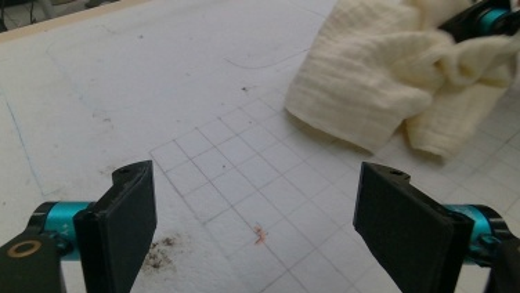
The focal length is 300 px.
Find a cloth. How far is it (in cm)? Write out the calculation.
Pixel: (363, 83)
Edges: (320, 27), (487, 114)
Size in the image = sqrt((487 - 320)^2 + (114 - 27)^2) = 188 px
Actual size ≈ 12.6 cm
Distance = focal length * actual size / size in the image = 300 * 12.6 / 188 = 20.1 cm
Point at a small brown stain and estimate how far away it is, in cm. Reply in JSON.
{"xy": [159, 252], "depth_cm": 15.8}
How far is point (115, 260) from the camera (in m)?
0.071
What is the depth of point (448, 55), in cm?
18.7
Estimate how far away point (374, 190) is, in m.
0.093
